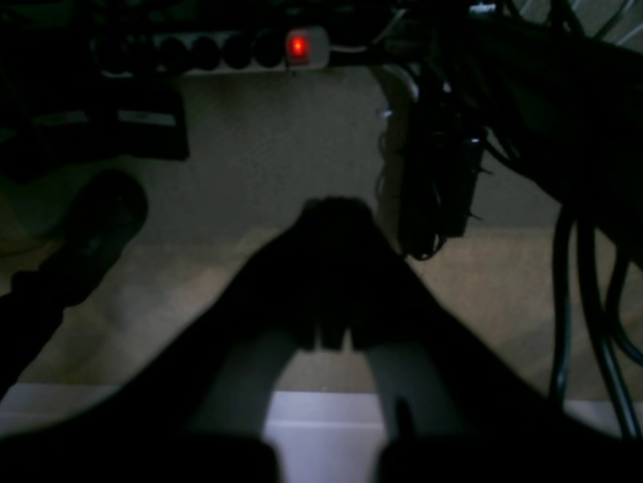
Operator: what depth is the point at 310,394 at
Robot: It's 110.3cm away.
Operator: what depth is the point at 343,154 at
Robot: It's 62.7cm away.
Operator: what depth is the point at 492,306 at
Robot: It's 91.6cm away.
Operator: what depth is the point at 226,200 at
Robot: It's 69.9cm away.
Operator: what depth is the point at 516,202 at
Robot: It's 72.7cm away.
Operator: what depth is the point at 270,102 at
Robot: It's 58.6cm away.
